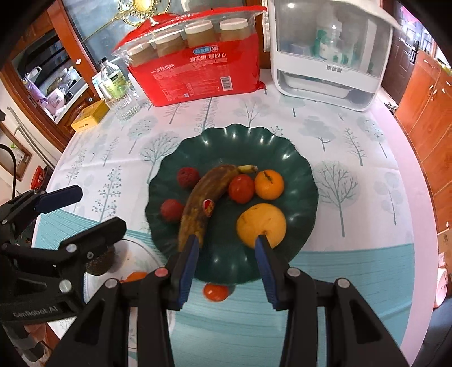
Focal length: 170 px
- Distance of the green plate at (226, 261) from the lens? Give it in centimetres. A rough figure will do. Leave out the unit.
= 20
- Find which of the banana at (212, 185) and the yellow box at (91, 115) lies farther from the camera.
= yellow box
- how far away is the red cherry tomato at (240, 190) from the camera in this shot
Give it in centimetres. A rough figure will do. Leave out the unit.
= 22
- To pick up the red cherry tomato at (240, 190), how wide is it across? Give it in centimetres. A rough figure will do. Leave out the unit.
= 3
